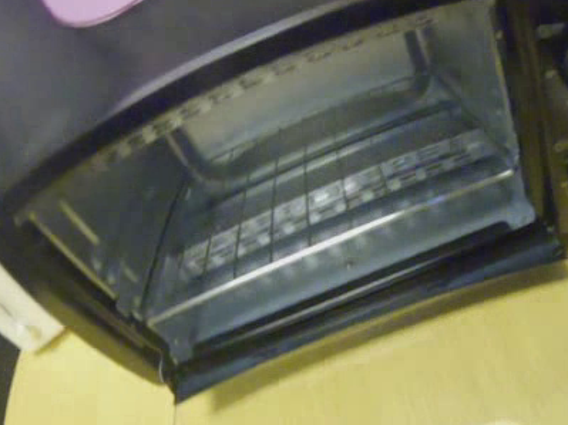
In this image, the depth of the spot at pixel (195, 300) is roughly 11.7 in.
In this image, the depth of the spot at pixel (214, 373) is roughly 11.1 in.
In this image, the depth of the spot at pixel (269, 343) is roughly 10.9 in.
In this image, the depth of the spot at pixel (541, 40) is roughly 6.6 in.
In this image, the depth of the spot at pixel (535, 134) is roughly 7.9 in.
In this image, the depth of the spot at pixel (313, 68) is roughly 16.4 in.
